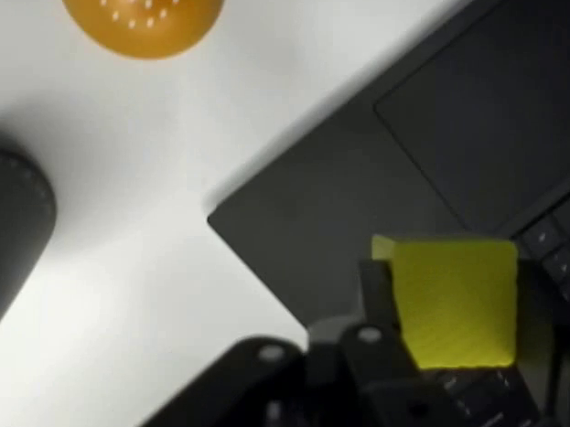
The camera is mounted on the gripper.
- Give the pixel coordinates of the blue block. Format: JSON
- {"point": null}
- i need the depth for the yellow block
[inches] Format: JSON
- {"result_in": 6}
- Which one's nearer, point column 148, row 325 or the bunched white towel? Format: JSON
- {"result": null}
